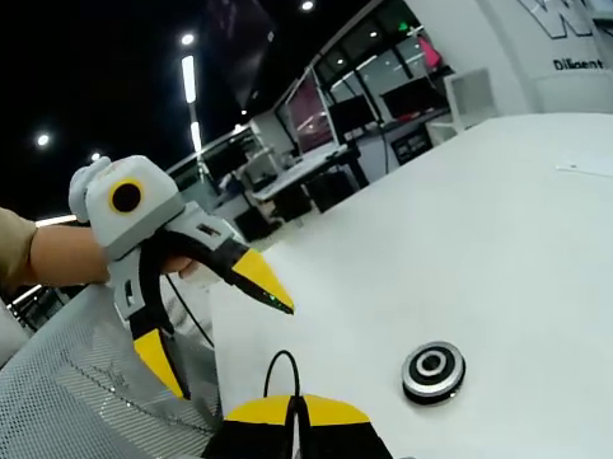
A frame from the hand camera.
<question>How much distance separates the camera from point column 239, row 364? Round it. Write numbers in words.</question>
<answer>Twenty-six centimetres</answer>
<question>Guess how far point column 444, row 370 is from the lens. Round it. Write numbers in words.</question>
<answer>Thirteen centimetres</answer>
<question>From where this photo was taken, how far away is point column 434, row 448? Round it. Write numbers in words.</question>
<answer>Ten centimetres</answer>
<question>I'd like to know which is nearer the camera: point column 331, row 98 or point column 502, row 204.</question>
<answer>Point column 502, row 204</answer>
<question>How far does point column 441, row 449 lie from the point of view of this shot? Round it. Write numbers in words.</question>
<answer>Ten centimetres</answer>
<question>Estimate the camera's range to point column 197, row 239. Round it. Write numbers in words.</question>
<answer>Eighteen centimetres</answer>
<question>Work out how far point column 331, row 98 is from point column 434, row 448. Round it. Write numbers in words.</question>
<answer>Four hundred forty-seven centimetres</answer>
